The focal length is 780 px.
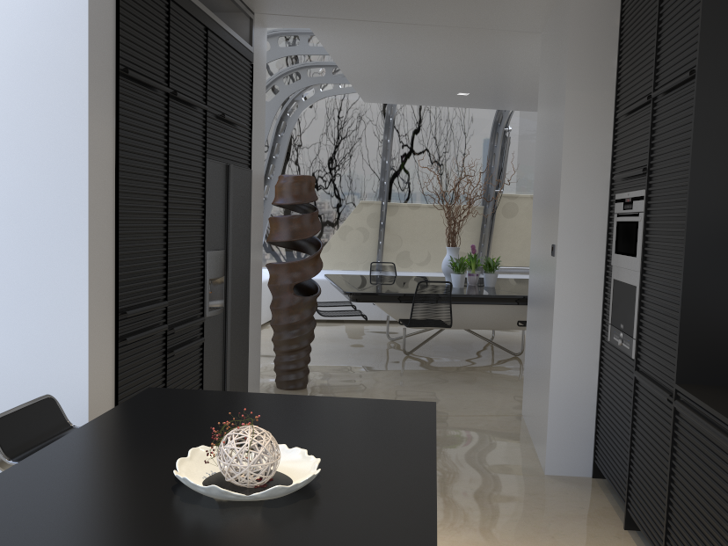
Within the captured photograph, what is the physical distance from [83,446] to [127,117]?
193 cm

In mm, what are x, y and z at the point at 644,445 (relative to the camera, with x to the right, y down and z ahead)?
(1278, 784, 3522)

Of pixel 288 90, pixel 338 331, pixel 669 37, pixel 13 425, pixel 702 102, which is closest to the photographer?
pixel 13 425

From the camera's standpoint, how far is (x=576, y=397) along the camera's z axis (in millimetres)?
4542

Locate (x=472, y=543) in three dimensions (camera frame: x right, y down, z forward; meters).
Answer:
(0.50, 1.25, 3.55)

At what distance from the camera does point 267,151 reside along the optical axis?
420 inches

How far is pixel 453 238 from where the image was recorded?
356 inches

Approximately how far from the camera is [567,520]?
12.7ft

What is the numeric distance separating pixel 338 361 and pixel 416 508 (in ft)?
21.1

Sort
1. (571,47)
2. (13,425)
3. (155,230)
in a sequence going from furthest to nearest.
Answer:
(571,47)
(155,230)
(13,425)

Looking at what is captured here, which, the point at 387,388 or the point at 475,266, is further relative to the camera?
the point at 475,266

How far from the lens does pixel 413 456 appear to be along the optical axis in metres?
2.02

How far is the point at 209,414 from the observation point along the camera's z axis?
239cm

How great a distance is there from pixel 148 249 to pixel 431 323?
13.7 feet

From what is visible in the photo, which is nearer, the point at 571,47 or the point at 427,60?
the point at 571,47

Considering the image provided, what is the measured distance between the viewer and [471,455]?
4.92m

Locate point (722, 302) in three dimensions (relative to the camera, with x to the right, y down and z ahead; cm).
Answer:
(141, 12, 306)

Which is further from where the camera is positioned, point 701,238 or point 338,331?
point 338,331

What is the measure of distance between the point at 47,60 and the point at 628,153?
9.28 feet

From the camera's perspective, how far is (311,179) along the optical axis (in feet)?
21.6

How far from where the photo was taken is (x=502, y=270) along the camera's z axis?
11.7 metres

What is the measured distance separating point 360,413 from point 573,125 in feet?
8.71

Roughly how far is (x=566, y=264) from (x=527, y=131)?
23.1 feet
